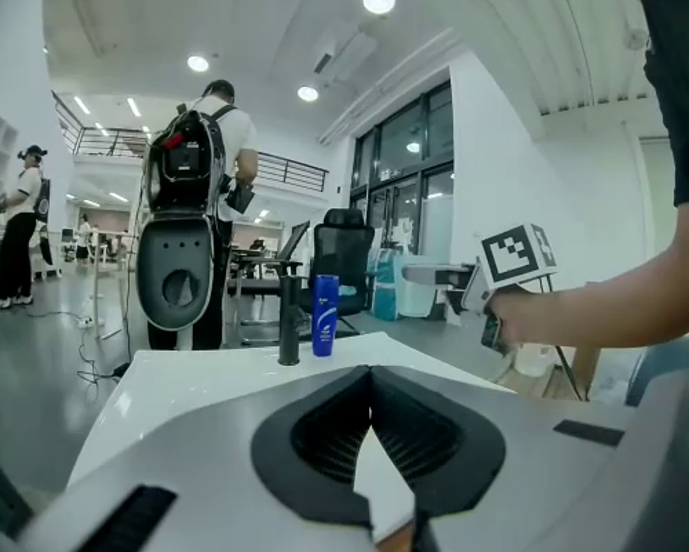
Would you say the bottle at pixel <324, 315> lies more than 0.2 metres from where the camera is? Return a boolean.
true

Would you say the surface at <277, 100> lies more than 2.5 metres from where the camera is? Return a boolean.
true

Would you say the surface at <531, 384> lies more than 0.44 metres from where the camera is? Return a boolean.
true

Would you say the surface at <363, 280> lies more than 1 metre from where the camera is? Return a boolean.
true

